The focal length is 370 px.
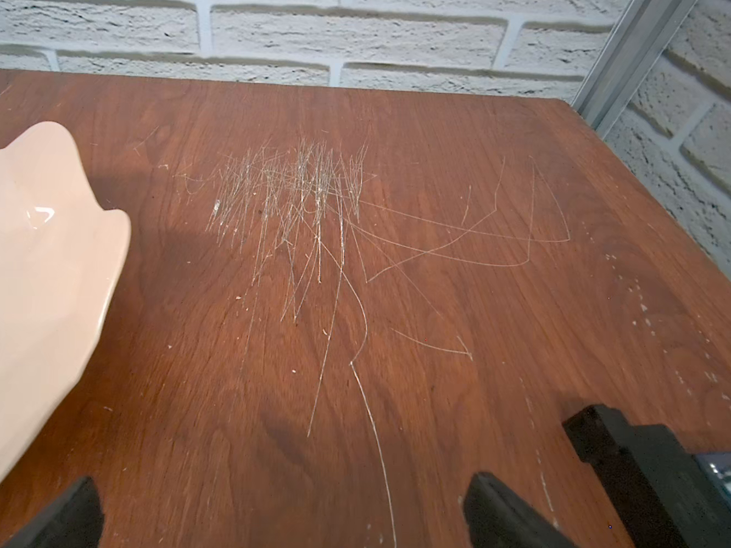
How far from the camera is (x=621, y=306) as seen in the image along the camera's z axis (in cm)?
27.1

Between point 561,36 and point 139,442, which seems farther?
point 561,36

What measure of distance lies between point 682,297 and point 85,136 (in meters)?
0.461

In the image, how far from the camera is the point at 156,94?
1.143 feet

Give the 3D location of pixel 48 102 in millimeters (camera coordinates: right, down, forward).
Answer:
(-311, -160, 309)

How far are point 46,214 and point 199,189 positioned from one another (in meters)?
0.107

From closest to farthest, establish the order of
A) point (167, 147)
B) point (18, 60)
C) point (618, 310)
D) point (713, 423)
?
point (713, 423) → point (618, 310) → point (167, 147) → point (18, 60)

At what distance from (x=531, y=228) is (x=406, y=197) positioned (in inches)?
3.63

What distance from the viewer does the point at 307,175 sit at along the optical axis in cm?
30.2

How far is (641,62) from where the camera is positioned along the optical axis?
438 mm

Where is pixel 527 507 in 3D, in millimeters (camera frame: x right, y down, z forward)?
(32, 46, 85)

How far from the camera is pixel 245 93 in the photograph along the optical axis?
37.6cm

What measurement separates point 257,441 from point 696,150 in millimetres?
437

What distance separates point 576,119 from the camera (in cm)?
43.8

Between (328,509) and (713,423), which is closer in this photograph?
(328,509)

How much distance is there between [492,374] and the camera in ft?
0.714

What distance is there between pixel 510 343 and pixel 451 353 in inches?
1.46

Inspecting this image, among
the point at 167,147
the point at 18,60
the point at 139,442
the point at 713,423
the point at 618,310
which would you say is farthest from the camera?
the point at 18,60

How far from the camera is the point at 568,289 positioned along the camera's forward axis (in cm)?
27.2

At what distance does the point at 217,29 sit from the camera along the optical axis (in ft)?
1.205

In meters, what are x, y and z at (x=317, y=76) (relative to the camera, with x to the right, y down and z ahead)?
(-0.057, -0.207, 0.417)

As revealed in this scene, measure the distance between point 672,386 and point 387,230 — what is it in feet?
0.569

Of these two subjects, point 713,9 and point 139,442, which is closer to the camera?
point 139,442
